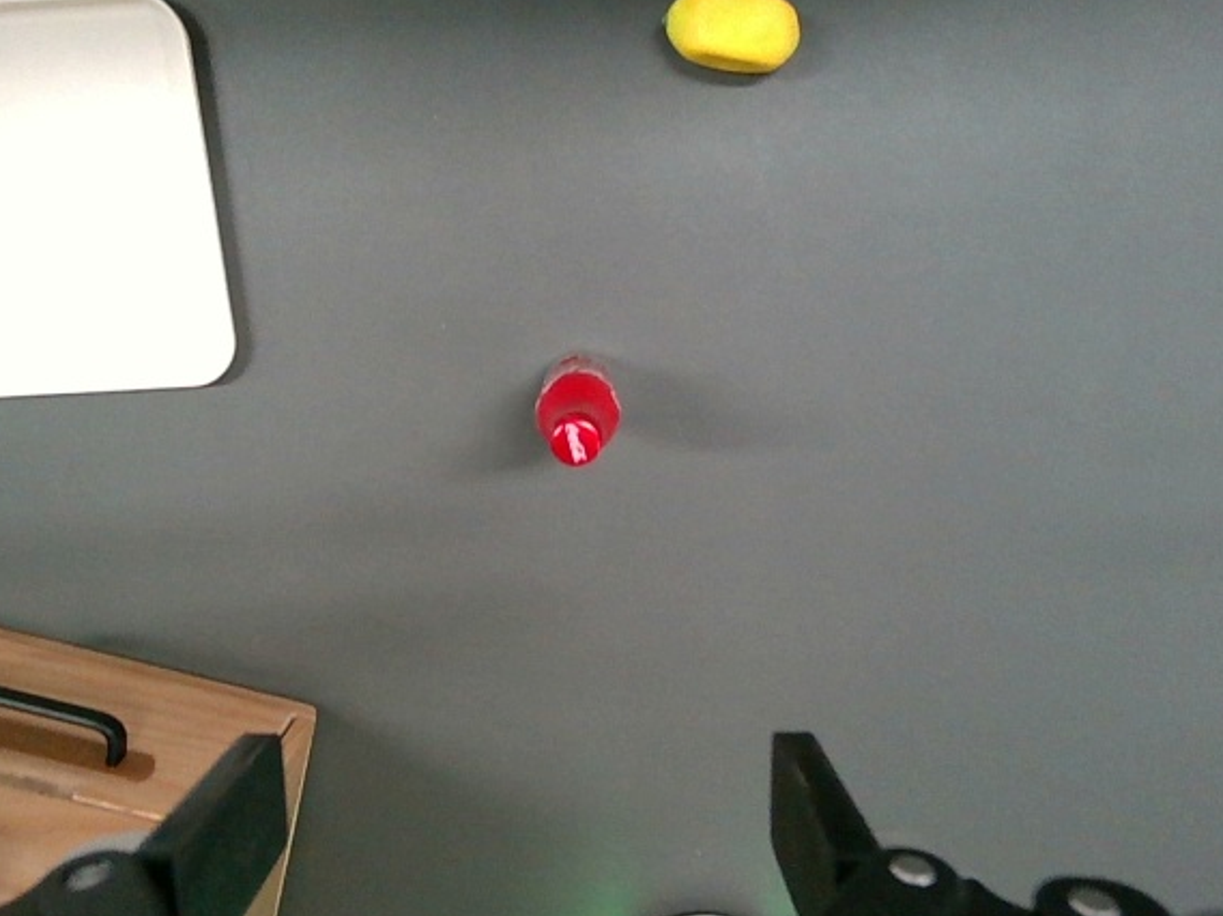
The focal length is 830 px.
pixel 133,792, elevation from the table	0.150 m
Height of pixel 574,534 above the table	0.000 m
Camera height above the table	0.606 m
